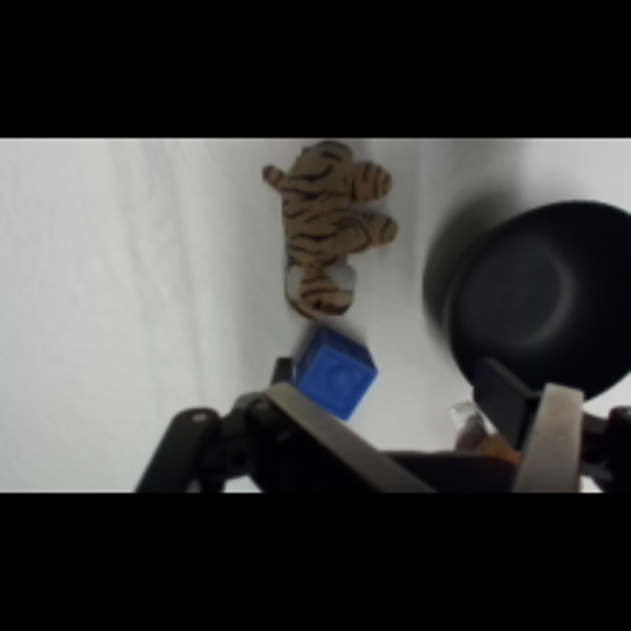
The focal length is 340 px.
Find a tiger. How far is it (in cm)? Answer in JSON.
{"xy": [328, 226], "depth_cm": 24.7}
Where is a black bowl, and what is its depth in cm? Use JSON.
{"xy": [550, 302], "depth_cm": 32.7}
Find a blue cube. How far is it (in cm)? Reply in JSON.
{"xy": [336, 373], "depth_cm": 28.8}
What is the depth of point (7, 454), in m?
0.36
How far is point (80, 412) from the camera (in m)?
0.35
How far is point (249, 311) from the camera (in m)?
0.33
